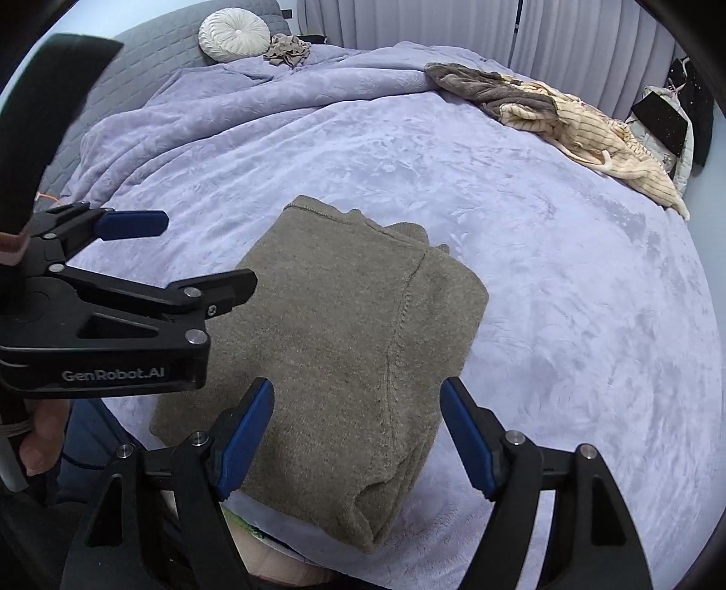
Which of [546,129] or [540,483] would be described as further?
[546,129]

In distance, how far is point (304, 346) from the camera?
0.192 metres

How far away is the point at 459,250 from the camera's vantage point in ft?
0.954

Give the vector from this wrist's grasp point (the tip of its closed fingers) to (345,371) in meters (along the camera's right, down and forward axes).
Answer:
(-0.008, 0.004, 0.052)

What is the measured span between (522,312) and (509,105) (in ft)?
1.659

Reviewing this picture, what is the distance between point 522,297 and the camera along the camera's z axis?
0.251 metres

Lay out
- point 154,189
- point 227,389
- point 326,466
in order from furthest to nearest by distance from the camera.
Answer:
point 154,189, point 227,389, point 326,466

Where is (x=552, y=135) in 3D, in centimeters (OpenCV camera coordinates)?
(46.2, -41.0, 43.3)

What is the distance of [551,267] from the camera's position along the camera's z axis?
0.893ft

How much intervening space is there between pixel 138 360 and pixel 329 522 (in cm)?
12.9

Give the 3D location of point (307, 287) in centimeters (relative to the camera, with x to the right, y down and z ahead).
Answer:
(-3.8, -1.8, 22.0)

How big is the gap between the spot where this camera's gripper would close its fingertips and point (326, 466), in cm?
5.6

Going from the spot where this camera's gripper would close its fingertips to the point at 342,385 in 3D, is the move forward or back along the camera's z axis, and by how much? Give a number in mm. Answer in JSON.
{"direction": "forward", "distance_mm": 46}

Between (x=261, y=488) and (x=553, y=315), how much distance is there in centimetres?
30.1

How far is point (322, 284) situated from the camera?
0.223m

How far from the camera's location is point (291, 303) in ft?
0.689

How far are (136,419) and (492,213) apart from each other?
1.608 ft

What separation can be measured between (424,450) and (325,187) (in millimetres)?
334

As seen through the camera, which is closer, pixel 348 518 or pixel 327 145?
pixel 348 518

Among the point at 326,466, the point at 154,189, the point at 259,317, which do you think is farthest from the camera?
the point at 154,189

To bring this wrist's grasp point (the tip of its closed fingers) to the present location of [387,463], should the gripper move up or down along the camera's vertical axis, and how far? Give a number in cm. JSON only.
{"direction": "down", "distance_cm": 4.8}

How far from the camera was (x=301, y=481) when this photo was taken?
0.138 meters

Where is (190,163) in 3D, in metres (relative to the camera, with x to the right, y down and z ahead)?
(-0.314, -0.280, 0.412)

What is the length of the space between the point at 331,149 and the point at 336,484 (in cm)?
44.8

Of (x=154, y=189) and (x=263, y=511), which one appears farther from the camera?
(x=154, y=189)

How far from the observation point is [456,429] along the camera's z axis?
0.306 feet

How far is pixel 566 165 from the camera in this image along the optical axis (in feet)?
1.183
